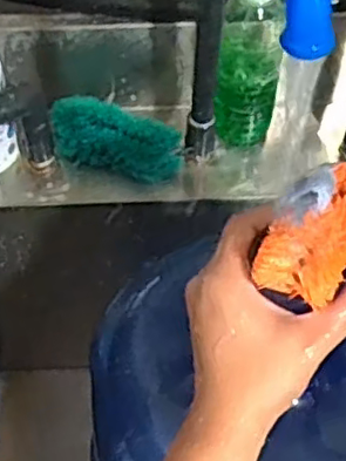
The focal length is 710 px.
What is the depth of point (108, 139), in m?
0.643
